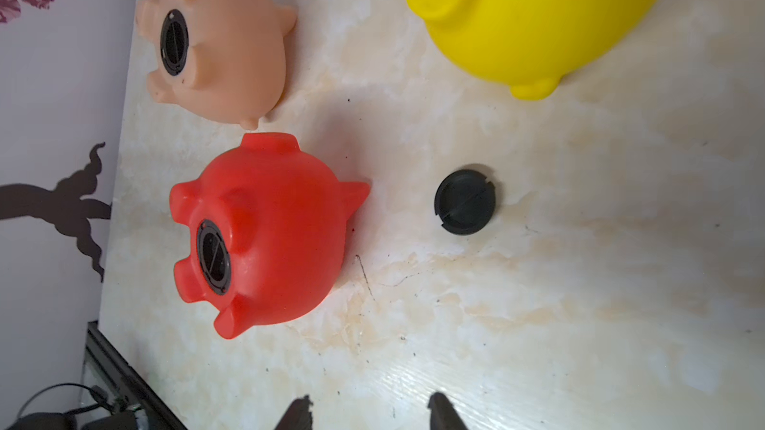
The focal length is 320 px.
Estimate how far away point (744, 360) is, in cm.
13.2
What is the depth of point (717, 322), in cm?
13.7
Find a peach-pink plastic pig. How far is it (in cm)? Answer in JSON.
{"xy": [215, 28], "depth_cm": 23.5}
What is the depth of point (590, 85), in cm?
16.9
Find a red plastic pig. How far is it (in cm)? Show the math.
Location: (266, 208)
Opposite edges: (178, 184), (332, 284)
Span in pixels = √((332 - 178)² + (284 - 184)²) = 184 px
Actual span ≈ 11.2 cm
Distance = focal length · actual span / span in pixels = 320 · 11.2 / 184 = 19.5 cm
